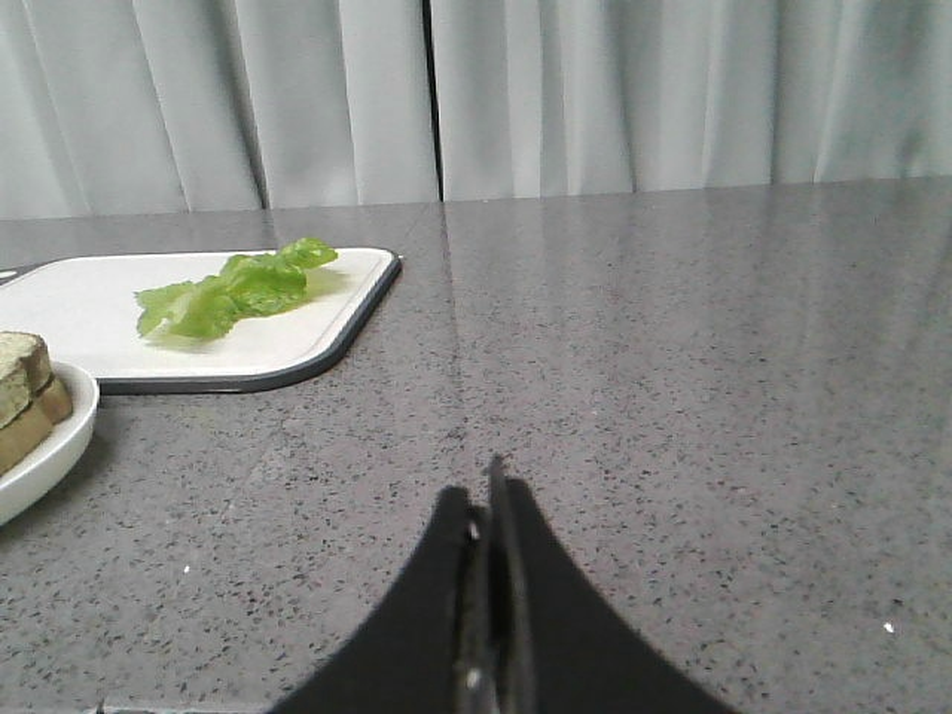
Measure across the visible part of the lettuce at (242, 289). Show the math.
Actual span ≈ 14.6 cm
Edge pixels: (139, 329), (336, 254)
Span in pixels = sqrt((336 - 139)^2 + (329 - 254)^2) = 211 px
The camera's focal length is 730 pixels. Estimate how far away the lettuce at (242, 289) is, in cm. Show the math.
Distance from the camera = focal length * actual span / span in pixels = 730 * 14.6 / 211 = 50.5 cm
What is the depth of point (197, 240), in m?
0.70
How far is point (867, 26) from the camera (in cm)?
67.1
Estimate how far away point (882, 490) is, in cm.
27.4
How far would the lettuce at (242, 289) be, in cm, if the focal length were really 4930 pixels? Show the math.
Distance from the camera = focal length * actual span / span in pixels = 4930 * 14.6 / 211 = 341.1 cm
